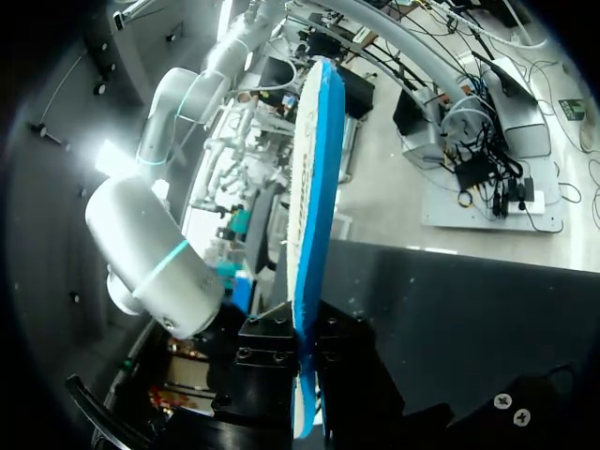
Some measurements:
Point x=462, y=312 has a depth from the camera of 158 mm.
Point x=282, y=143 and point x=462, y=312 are 4052 mm apart.
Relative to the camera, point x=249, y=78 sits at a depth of 4392 mm.
